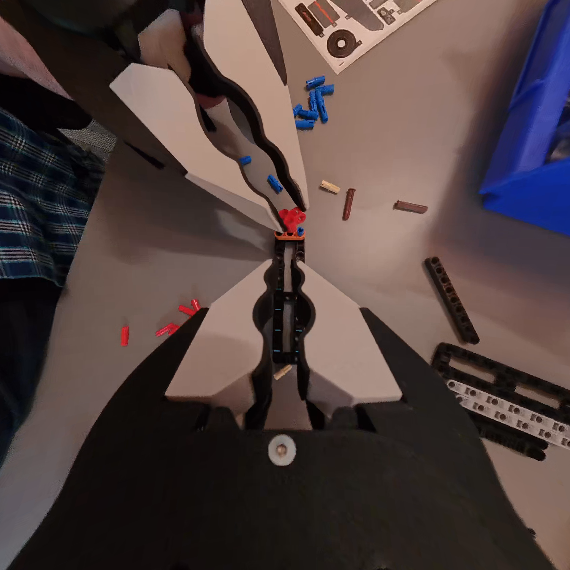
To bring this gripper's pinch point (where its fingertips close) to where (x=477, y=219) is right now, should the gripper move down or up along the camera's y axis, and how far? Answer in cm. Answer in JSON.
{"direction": "up", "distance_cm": 3.6}

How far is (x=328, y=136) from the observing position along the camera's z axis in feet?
0.649

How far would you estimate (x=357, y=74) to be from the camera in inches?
7.81

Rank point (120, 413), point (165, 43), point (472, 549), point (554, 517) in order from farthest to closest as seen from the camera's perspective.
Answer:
1. point (554, 517)
2. point (165, 43)
3. point (120, 413)
4. point (472, 549)

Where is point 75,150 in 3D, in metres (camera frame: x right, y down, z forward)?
(-0.224, -0.143, 0.256)

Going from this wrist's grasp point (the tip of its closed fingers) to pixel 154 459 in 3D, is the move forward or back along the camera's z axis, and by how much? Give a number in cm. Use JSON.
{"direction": "back", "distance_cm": 10.5}

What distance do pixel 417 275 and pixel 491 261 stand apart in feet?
0.186

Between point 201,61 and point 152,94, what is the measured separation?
0.029 m

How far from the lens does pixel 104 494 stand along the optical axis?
4.3 cm

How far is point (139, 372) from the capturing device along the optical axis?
6.9 centimetres

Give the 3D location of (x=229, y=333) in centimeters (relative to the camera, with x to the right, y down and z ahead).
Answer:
(-1.9, 1.7, 8.3)

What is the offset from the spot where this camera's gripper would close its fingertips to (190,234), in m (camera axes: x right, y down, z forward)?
(-0.080, -0.028, 0.049)

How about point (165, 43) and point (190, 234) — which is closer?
point (165, 43)

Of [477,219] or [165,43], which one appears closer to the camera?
[165,43]

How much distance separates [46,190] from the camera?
211 mm

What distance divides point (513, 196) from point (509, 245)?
4.8 centimetres

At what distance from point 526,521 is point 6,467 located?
41.3 centimetres

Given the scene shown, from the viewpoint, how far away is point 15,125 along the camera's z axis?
18.4 centimetres

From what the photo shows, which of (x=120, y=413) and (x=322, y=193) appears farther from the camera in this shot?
(x=322, y=193)

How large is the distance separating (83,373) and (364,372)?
0.779 feet

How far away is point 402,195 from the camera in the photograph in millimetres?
192

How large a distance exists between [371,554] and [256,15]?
0.176 metres

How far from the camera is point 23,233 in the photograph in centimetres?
16.7

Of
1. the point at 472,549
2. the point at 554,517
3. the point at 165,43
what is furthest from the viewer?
the point at 554,517

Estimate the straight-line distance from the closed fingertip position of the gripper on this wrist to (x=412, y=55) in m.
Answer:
0.207

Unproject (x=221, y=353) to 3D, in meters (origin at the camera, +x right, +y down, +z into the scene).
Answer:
(-0.020, 0.022, 0.075)

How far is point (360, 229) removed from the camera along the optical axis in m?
0.193
